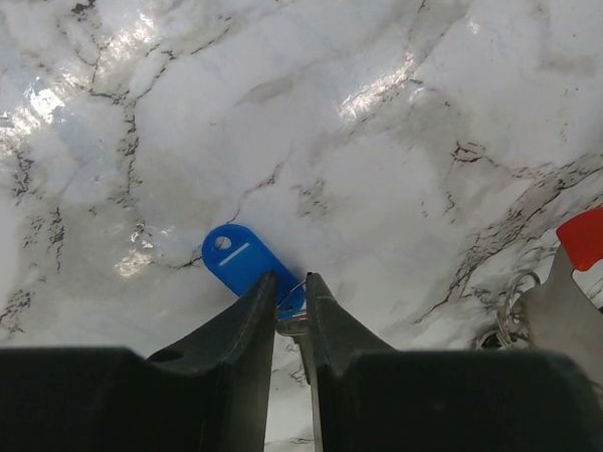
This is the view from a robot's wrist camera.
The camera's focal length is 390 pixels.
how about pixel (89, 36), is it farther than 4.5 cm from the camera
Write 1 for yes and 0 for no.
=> 1
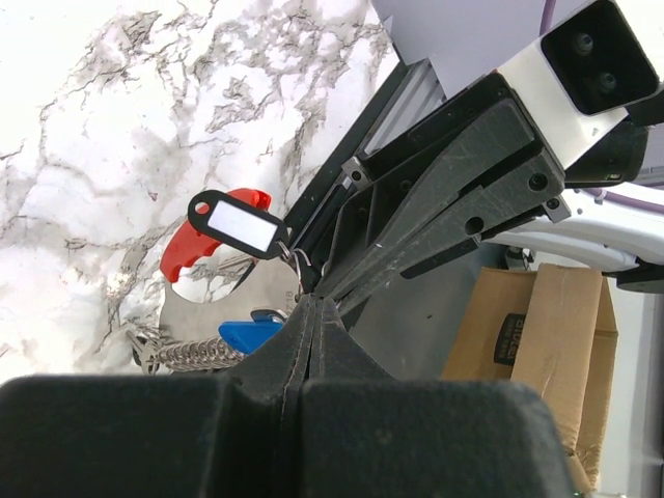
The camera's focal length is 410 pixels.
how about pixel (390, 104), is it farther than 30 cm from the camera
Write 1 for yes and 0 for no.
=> 1
